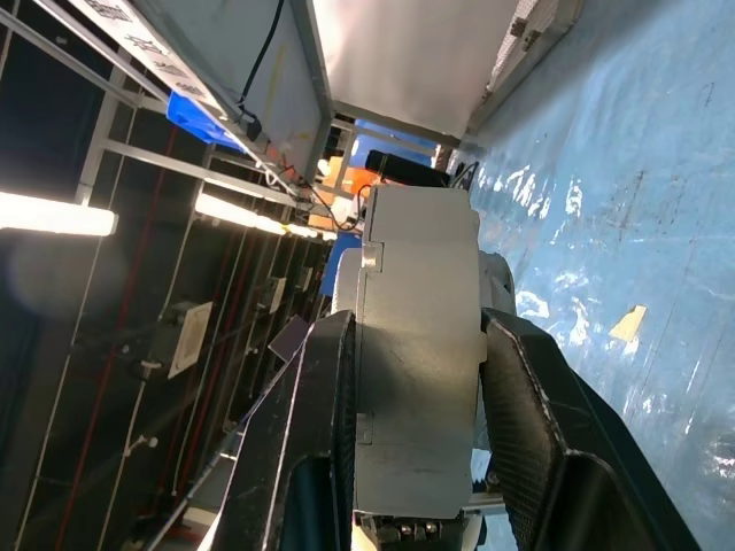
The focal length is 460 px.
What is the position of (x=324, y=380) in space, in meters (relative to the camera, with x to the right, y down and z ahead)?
(-0.006, 0.016, 0.071)

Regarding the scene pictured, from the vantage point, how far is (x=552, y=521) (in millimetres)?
65

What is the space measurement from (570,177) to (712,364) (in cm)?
27.5

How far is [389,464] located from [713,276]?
0.211 m

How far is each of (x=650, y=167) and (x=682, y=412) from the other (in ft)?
0.565

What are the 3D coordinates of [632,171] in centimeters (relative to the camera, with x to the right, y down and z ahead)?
(19.6, -7.8, 32.6)

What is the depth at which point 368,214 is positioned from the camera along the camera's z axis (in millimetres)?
105

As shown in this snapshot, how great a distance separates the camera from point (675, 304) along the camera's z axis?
9.39 inches

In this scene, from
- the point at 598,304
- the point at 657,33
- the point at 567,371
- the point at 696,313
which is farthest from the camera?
the point at 657,33

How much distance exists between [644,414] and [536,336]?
205 mm

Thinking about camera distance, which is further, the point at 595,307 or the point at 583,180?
the point at 583,180

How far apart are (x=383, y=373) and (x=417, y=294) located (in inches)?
0.67

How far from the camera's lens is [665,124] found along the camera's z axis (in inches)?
11.91

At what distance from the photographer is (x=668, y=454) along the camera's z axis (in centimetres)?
21.0

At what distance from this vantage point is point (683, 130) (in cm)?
28.0

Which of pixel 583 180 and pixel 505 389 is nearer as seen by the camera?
pixel 505 389

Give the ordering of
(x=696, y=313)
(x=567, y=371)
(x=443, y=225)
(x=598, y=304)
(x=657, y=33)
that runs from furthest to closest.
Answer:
(x=657, y=33) → (x=598, y=304) → (x=696, y=313) → (x=443, y=225) → (x=567, y=371)

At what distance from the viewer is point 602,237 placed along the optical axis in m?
0.340

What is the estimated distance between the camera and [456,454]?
0.091 m

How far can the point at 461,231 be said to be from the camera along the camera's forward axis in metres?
0.101

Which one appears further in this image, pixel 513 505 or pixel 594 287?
pixel 594 287

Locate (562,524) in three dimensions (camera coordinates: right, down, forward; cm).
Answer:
(2.8, 3.5, 6.4)

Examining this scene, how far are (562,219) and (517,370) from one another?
39.2 centimetres
